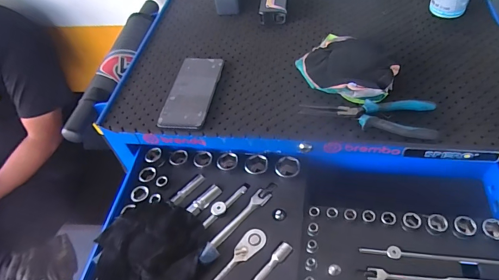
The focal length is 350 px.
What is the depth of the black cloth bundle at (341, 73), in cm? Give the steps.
Edges: (299, 58), (391, 91)
Real size across the line of sight ≈ 16.4 cm
Apparent size = √((391 - 299)² + (91 - 58)²) = 98 px
Depth = focal length · real size / apparent size = 350 · 16.4 / 98 = 58.6 cm
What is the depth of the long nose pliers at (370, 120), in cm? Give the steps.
Edges: (300, 105), (439, 137)
Real size across the line of sight ≈ 21.2 cm
Apparent size = √((439 - 300)² + (137 - 105)²) = 143 px
Depth = focal length · real size / apparent size = 350 · 21.2 / 143 = 51.9 cm
